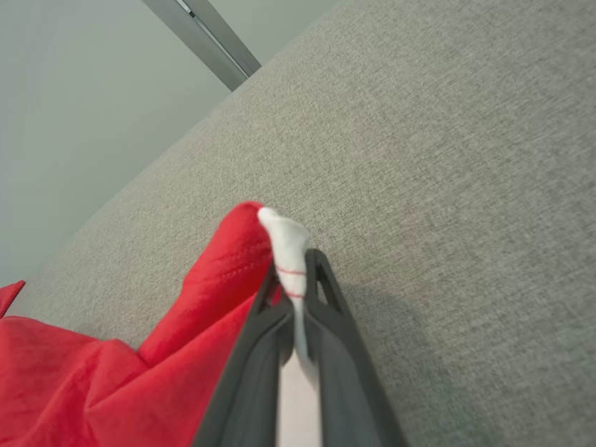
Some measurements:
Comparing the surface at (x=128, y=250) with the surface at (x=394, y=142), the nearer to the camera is the surface at (x=394, y=142).
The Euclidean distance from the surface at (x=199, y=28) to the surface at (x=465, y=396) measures 58 cm.
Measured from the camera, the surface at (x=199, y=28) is 52 cm away.
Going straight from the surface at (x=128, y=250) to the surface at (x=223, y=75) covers 41 cm.
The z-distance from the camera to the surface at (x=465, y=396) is 10 cm.
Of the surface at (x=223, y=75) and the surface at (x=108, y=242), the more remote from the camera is the surface at (x=223, y=75).
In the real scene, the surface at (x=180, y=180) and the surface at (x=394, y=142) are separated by 17 cm, point to point.
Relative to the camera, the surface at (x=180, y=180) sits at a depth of 27 cm.
